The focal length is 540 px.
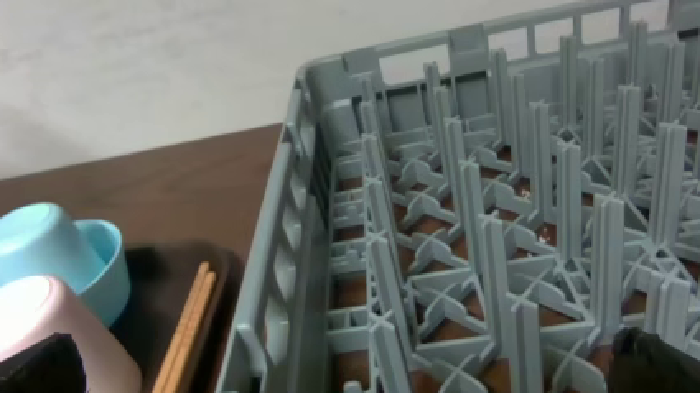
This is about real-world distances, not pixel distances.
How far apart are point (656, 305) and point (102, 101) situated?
22.91 inches

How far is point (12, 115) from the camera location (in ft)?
2.042

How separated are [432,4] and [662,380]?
52.0 cm

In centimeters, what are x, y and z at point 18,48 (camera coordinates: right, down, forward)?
(-37.0, -16.6, 57.9)

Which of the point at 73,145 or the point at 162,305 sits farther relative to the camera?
the point at 73,145

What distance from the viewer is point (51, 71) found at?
1.945 ft

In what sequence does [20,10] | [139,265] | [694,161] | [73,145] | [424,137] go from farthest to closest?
[73,145], [20,10], [424,137], [139,265], [694,161]

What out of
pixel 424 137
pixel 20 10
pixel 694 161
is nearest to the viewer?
pixel 694 161

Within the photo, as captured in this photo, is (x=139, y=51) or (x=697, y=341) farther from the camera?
(x=139, y=51)

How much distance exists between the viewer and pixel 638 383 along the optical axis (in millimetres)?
86

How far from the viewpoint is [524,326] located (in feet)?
0.748

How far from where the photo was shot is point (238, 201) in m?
0.496

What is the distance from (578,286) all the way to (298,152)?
19.1 centimetres

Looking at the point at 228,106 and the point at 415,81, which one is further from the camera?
the point at 228,106

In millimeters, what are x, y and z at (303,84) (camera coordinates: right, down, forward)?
(-38, -93, 440)

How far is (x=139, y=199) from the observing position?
54.2 cm

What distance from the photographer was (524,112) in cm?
43.6

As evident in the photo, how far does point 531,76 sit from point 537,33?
0.178 feet

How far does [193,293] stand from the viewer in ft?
1.240

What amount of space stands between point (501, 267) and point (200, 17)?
0.436 meters

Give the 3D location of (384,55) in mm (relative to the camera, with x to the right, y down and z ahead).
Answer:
(30, -123, 462)

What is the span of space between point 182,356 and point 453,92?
306 mm

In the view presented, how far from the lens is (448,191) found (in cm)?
41.9
